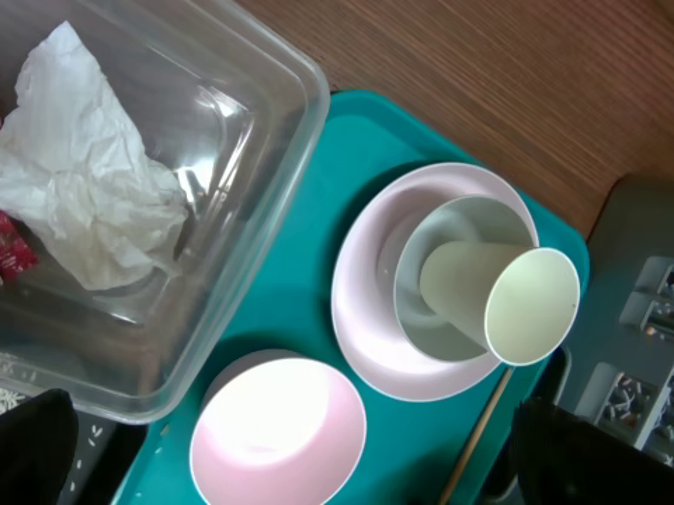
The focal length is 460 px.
Is the gap between the fingertips and the bowl at (281,427) smaller than 11 centimeters? Write 1 for yes and 0 for no. Answer: 0
Along the approach direction, how far is the tissue past the fingertips? [centimeters] Reply in plain English. Answer: Looking down the gripper's axis, the fingertips are behind the tissue by 16.4 centimeters.
Which way and how far, horizontally and vertically, to line the fingers up with the tissue? [centimeters] Reply in plain English. Answer: The in-plane displacement between the gripper axis and the tissue amounts to 12.2 centimeters to the left and 0.6 centimeters up.
In the direction the gripper is pointing, how far off is the teal tray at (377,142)? [centimeters] Reply in plain English. Answer: Along the gripper's pointing direction, the teal tray lies ahead of the fingertips by 26.4 centimeters.
My fingers vs the teal tray: how far apart, left to right? [centimeters] Reply in plain English. Answer: The arm's lateral step to align the jaws with the teal tray is 5.9 centimeters to the right.
